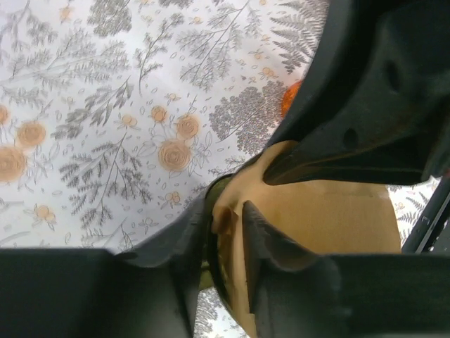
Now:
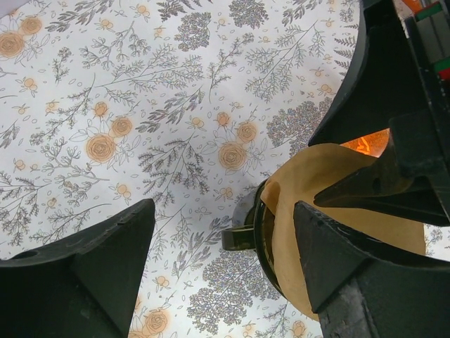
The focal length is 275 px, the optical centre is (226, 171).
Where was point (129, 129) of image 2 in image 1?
[41, 136]
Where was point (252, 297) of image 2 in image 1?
[215, 308]
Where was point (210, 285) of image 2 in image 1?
hidden
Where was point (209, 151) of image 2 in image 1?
[147, 152]
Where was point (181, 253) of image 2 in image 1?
hidden
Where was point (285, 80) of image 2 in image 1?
[223, 65]
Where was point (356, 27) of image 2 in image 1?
[291, 4]
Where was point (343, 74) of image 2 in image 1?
[283, 56]
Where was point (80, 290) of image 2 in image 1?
on the gripper
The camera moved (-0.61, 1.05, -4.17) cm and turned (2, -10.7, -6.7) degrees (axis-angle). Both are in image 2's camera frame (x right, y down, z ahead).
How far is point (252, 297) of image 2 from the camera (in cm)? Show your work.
Match in image 1: (215, 308)
Lens distortion: small
Without the rotation = (215, 308) rotated by (-2, 10.7, 6.7) degrees = (250, 322)
Disparity in y = 322 - 297 = 25 px
Pixels from centre = 322 - 171 = 151 px
Depth = (focal length * move down - pixels from centre * move ahead) / disparity = (275 * 1.05 - 151 * (-4.17)) / 25 = (288.75 - (-629.67)) / 25 = 918.42 / 25 = 36.7 cm
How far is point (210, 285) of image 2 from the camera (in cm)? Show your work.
Match in image 1: hidden, so can't triangulate
Depth ≈ 36.2 cm
